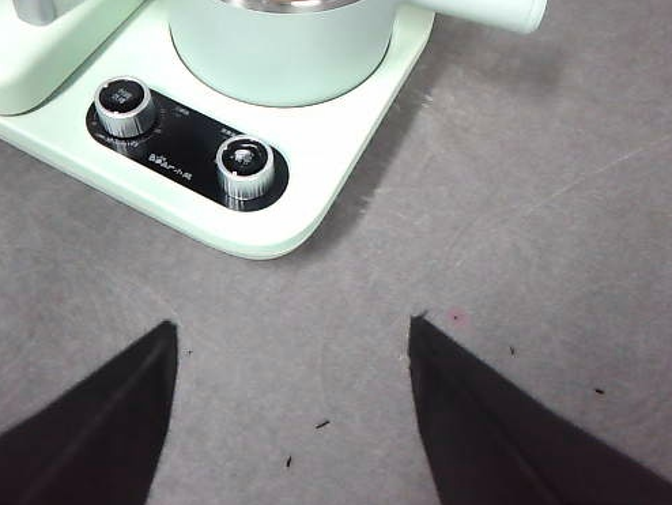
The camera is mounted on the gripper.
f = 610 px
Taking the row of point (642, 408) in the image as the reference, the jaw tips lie above it.
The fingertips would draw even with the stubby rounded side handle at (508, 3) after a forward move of 271 millimetres.
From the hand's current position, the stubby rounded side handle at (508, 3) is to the right.
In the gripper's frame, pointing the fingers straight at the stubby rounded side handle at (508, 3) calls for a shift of 126 millimetres right and 45 millimetres up.
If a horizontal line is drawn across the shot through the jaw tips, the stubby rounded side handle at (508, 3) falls above it.
